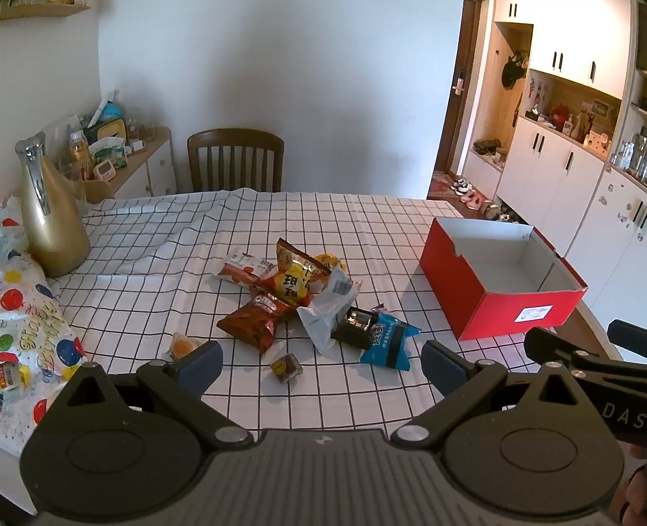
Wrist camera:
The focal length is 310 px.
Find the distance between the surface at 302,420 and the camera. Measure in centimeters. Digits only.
33.6
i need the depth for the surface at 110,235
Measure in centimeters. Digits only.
59.2
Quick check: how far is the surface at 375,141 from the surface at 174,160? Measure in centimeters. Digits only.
93.9
